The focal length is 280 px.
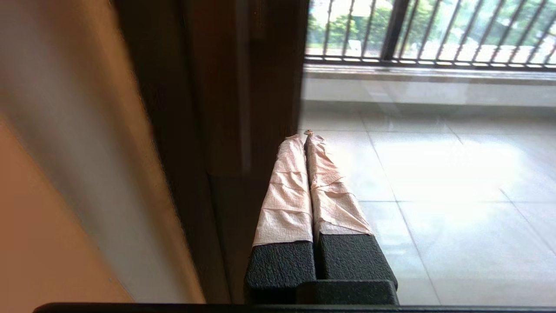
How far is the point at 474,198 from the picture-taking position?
54.60 inches

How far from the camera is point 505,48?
5.844 feet

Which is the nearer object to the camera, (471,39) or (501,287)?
(501,287)

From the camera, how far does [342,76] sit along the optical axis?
1.78 metres

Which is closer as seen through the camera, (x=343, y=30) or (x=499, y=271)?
(x=499, y=271)

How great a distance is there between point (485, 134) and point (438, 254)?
1.06 meters

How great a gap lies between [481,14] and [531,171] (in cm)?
95.0

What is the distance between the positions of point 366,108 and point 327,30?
0.55 meters

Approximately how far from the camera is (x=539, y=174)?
60.61 inches

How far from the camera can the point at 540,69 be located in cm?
184.8

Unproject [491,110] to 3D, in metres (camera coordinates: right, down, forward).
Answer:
(1.366, -0.297, 1.805)

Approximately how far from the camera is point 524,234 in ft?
4.05

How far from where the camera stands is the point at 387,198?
1.36m

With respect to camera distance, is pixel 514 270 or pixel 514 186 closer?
pixel 514 270

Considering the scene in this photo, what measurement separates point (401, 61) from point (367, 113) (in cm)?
39.4

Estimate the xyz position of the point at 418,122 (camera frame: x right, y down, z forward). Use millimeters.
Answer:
(926, -223, 1855)

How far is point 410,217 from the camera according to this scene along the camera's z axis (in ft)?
4.22

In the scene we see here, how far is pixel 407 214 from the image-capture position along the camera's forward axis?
129.8 cm

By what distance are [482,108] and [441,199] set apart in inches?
33.03

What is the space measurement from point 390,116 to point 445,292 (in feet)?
3.77

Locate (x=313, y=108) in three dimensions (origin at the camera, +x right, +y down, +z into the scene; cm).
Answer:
(24.1, -32.2, 188.8)
